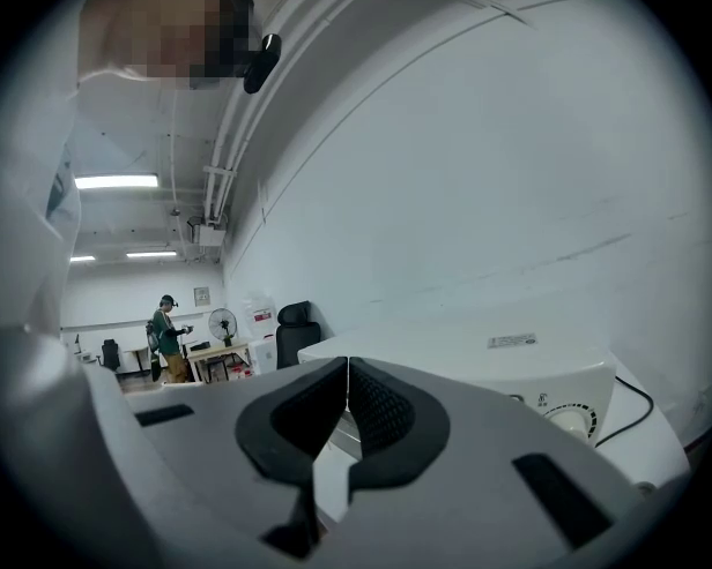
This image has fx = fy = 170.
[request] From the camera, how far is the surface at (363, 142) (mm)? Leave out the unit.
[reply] 743
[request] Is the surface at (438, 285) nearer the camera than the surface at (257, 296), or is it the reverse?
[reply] surface at (438, 285)
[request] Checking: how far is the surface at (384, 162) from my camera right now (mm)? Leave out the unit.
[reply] 686
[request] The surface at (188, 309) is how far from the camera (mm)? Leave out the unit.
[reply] 3817
